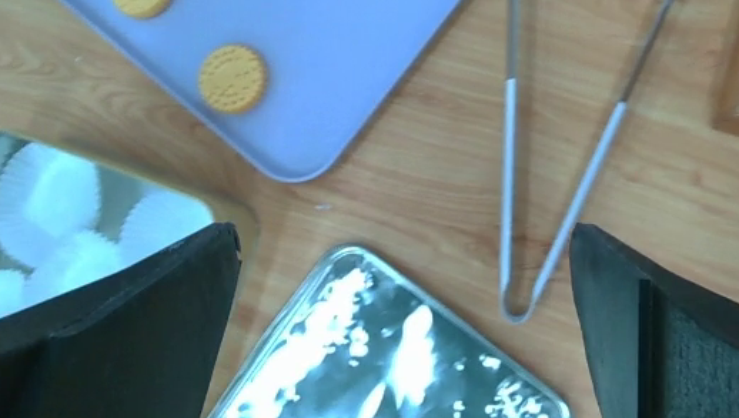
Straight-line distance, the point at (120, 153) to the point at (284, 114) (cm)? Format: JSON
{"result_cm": 12.7}
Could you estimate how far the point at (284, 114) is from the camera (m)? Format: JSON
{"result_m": 0.421}
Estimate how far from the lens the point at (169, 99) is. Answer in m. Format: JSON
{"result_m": 0.448}
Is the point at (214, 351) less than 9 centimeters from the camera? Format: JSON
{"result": false}
